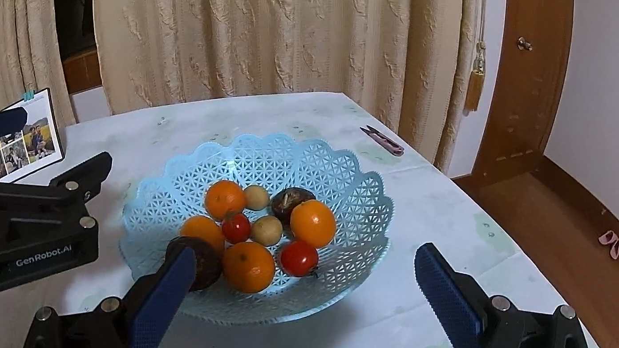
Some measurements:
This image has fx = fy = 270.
Hey, how wide's the red fruit located at (297, 256)?
(A) 0.016 metres
(B) 0.028 metres
B
From the camera, how far is the dark fruit located at (208, 259)?
(A) 0.326 metres
(B) 0.620 metres
(C) 0.090 metres
(D) 0.172 metres
D
